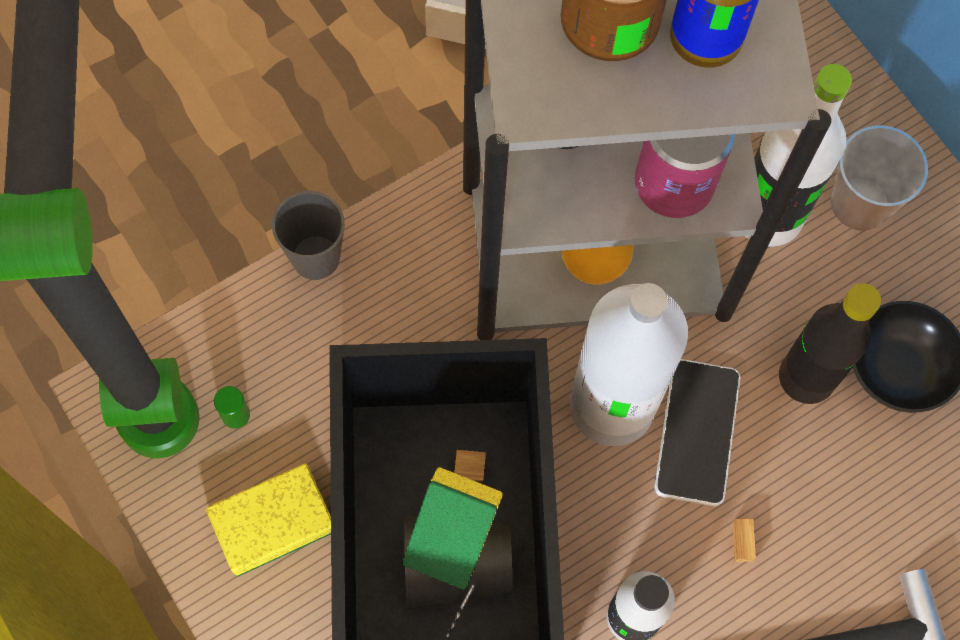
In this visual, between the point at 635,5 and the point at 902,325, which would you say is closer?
the point at 635,5

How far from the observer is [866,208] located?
1564 mm

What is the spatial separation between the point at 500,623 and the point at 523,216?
403 mm

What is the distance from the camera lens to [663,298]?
4.189 feet

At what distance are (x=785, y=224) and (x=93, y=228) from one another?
4.360ft

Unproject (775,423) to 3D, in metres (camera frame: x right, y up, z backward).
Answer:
(0.302, -0.106, -1.566)

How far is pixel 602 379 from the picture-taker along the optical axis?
1.38 meters

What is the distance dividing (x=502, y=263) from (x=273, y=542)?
14.71 inches

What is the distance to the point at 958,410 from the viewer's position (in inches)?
61.95

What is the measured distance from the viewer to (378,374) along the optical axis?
4.785 ft

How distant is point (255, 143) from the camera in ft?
8.40

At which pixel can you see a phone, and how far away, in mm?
[698,433], 1552 mm

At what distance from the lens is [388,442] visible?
5.083 ft

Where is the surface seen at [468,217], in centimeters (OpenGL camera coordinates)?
(-1.2, 10.9, -163.6)

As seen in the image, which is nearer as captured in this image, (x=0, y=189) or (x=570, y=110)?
(x=570, y=110)

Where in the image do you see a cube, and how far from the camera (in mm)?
(470, 465), 1513 mm

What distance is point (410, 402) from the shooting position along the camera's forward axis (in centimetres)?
155.2

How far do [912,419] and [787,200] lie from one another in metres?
0.38

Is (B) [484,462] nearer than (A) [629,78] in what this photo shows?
No
